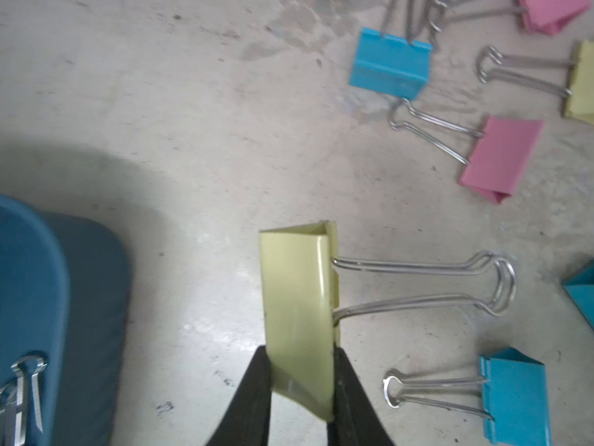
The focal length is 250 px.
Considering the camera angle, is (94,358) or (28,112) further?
(28,112)

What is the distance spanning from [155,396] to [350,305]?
0.160 m

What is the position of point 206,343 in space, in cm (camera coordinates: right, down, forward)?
(-6.8, 8.5, 19.0)

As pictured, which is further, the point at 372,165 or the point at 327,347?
the point at 372,165

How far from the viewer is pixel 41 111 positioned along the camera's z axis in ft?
0.668

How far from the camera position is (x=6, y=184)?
20.3 centimetres

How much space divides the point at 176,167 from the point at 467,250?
0.228 m

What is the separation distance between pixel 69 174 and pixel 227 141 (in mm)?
129

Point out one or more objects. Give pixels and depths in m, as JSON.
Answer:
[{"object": "beige mottled tabletop", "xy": [179, 116], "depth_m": 0.197}, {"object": "pale yellow folding binder clip", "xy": [296, 294], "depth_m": 0.084}]

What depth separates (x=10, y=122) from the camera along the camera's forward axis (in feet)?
0.672

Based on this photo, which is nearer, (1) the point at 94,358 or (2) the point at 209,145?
(1) the point at 94,358

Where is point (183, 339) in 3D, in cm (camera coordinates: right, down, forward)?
(-8.6, 8.2, 19.1)

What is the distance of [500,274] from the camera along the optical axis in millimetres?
181

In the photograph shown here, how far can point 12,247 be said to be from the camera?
195mm

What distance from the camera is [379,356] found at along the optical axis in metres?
0.184

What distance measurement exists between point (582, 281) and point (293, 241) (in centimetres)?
21.8

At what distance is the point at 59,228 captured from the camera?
0.450ft

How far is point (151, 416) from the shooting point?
0.191 m
